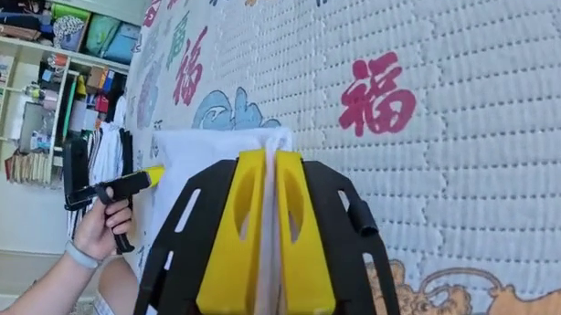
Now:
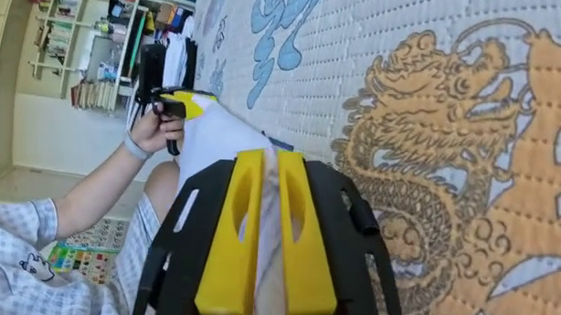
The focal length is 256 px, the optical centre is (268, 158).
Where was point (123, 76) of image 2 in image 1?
[57, 145]
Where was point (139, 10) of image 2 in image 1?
[69, 74]
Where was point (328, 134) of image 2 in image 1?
out of view
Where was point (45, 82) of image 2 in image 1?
out of view
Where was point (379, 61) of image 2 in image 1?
hidden
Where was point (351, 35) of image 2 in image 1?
hidden
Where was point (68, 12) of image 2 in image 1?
out of view
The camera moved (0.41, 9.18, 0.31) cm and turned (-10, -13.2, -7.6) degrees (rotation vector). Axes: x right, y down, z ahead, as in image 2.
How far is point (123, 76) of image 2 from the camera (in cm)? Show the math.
Same point in image 1: (57, 145)
Lens distortion: too large to triangulate
Estimated depth ~ 195.2 cm
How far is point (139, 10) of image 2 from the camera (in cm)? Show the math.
Same point in image 1: (69, 74)
Lens distortion: too large to triangulate
Estimated depth ~ 182.0 cm
